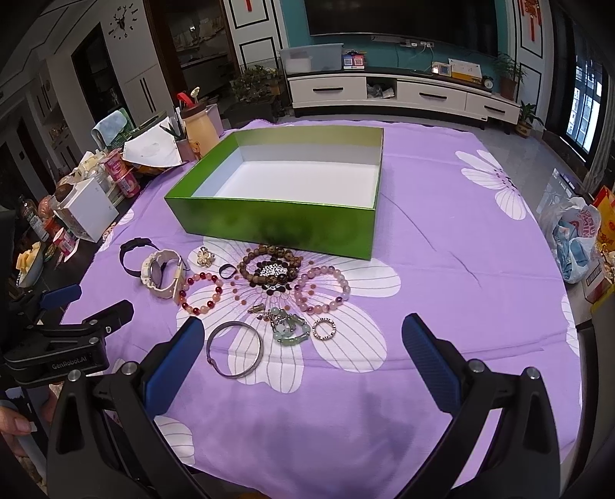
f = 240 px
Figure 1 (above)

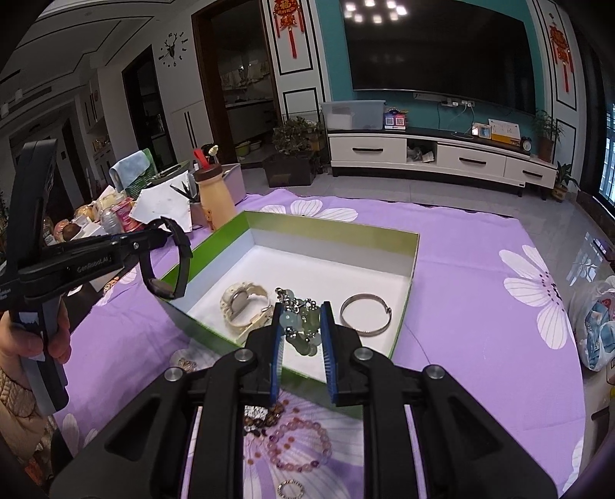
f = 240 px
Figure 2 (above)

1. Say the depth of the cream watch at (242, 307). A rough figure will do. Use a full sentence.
The distance between the lens and the cream watch at (242, 307) is 29 centimeters.
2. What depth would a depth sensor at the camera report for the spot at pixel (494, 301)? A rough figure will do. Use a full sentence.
From the viewpoint of this photo, the spot at pixel (494, 301) is 24 centimeters away.
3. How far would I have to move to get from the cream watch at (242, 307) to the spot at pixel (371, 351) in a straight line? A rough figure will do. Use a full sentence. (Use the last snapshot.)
Measured point to point, the cream watch at (242, 307) and the spot at pixel (371, 351) are 24 centimeters apart.
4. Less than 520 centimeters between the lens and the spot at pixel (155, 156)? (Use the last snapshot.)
Yes
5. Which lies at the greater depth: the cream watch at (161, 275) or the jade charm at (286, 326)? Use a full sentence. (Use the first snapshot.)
As for the cream watch at (161, 275) and the jade charm at (286, 326), the farther away is the cream watch.
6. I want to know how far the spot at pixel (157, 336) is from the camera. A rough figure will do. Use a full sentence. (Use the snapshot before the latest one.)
From where the picture was taken, the spot at pixel (157, 336) is about 23 centimeters away.
